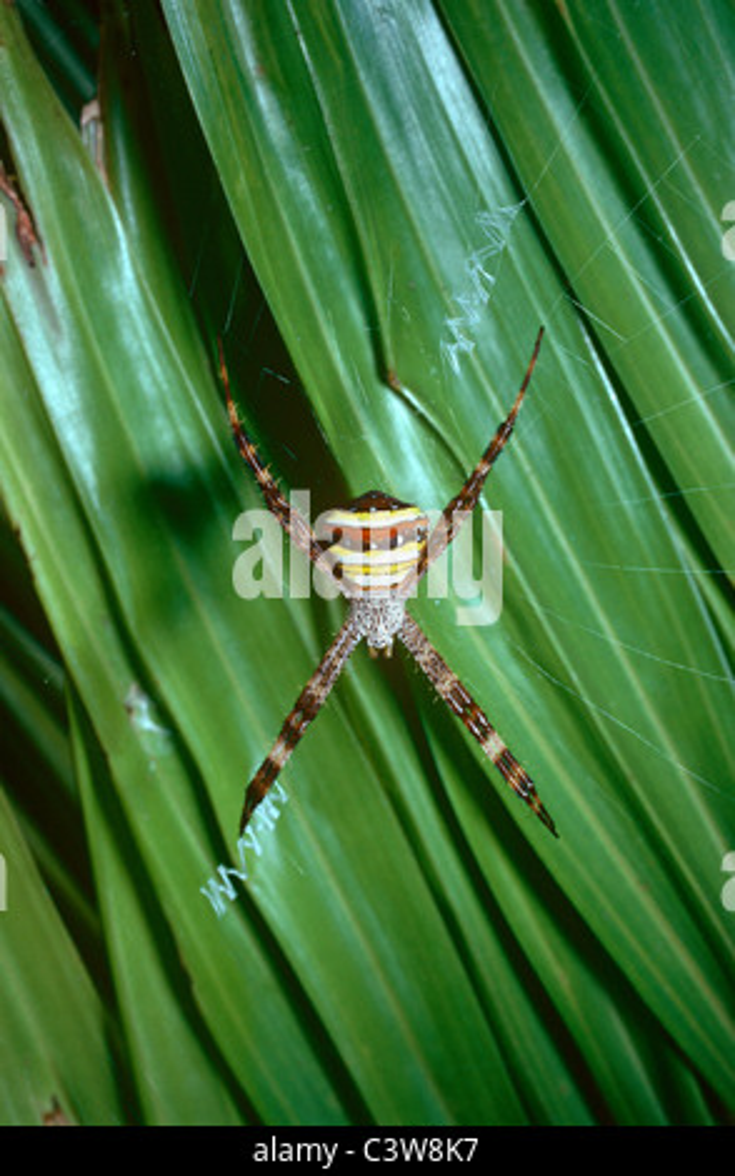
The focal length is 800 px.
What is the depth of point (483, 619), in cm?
8.5
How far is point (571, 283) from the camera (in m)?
0.081
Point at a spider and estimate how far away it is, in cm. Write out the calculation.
Pixel: (381, 594)
Endpoints: (391, 374), (556, 834)
Span in pixels = √((556 − 391)² + (834 − 374)²) = 489 px
True span ≈ 5.0 cm
Distance from the camera = focal length × true span / span in pixels = 800 × 5.0 / 489 = 8.2 cm
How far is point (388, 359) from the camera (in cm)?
7.8
